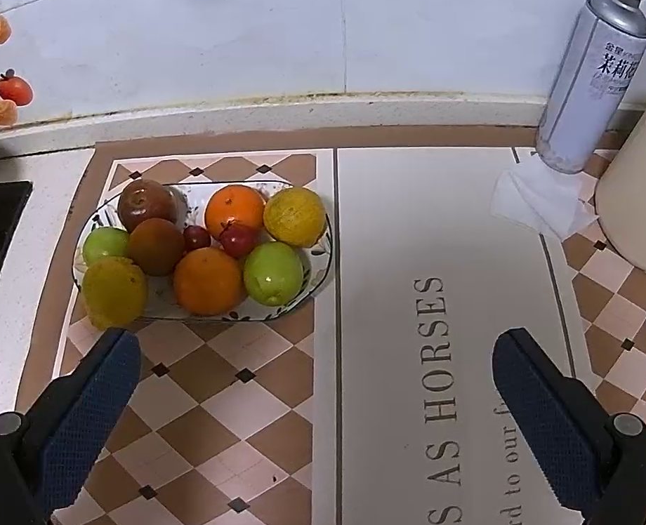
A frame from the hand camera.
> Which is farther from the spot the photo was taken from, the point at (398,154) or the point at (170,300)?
The point at (398,154).
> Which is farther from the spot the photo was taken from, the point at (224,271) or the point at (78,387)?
The point at (224,271).
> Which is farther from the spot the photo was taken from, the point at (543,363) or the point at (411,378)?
The point at (411,378).
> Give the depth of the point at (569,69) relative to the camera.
About 382mm.
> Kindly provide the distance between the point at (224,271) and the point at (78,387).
About 291mm.
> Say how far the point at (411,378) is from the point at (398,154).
About 263mm.
